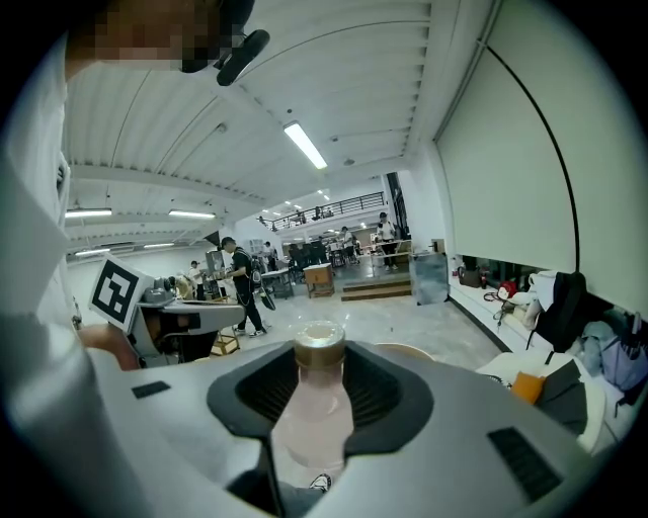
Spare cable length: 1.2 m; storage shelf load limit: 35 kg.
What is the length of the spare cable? The spare cable is 1.2 m long.
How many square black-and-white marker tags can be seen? There is one black-and-white marker tag.
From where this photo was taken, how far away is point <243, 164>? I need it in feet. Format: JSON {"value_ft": 7.0}
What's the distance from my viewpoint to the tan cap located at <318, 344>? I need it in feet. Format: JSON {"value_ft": 0.3}
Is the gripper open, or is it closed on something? The gripper is closed around a clear container with a tan lid.
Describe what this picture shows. A wide-angle view from a gripper shows a large white indoor workspace with people standing in the background, a raised area with steps, and bags and clothes piled on the right.
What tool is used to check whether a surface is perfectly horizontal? A spirit level
